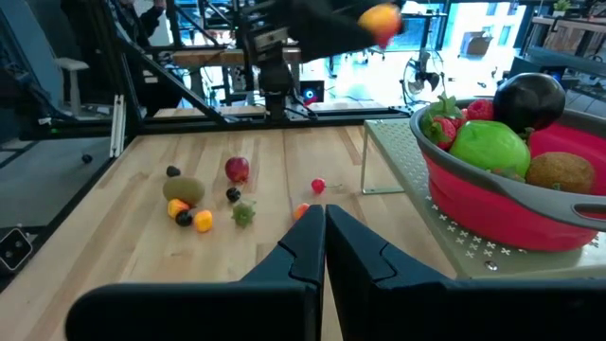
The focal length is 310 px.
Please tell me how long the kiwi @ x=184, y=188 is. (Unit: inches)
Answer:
About 2.7 inches.
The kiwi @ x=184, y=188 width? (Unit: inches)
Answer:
About 1.5 inches across.
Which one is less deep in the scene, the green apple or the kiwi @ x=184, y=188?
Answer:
The green apple is closest.
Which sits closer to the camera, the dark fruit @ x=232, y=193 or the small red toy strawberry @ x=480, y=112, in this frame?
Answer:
Looks like the small red toy strawberry.
